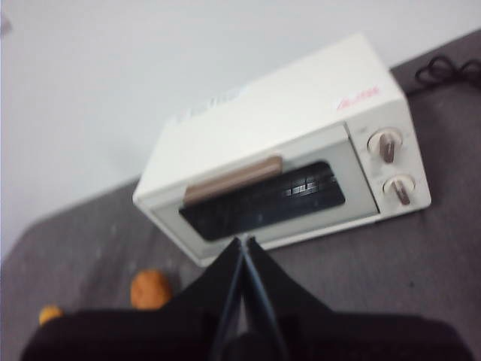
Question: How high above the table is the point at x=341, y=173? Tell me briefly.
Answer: Its height is 127 millimetres.

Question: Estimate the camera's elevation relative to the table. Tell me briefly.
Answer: The camera is at 415 millimetres.

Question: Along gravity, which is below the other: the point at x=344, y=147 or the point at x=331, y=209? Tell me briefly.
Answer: It's the point at x=331, y=209.

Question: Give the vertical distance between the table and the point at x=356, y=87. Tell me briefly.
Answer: Its height is 205 millimetres.

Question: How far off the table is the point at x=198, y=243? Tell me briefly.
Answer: Its height is 78 millimetres.

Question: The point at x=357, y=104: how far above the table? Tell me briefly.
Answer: It's 205 millimetres up.

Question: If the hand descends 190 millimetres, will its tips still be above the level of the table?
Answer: Yes

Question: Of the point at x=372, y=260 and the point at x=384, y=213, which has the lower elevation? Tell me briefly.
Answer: It's the point at x=372, y=260.

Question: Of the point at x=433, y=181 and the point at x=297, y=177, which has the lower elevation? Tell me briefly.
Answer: The point at x=433, y=181 is lower.

